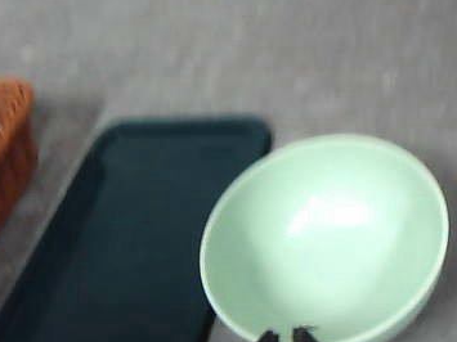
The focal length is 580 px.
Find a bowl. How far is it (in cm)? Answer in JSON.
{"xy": [326, 237], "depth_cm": 38.1}
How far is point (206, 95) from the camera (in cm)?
49.6
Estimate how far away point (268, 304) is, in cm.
36.0
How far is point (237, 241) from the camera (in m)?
0.358
